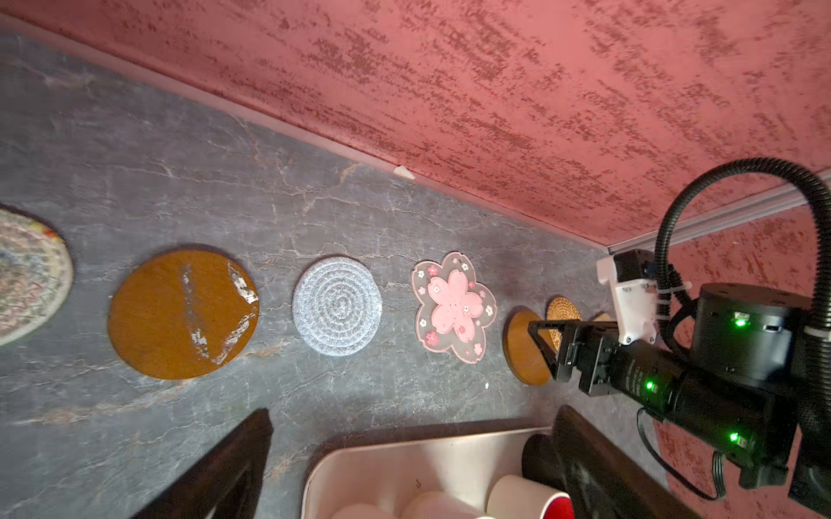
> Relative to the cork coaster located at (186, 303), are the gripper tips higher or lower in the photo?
Lower.
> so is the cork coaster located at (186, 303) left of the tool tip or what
Yes
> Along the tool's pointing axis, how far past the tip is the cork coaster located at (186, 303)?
About 6.1 in.
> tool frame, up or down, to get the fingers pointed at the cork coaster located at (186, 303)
Down.
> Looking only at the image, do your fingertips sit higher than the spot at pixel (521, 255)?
No.
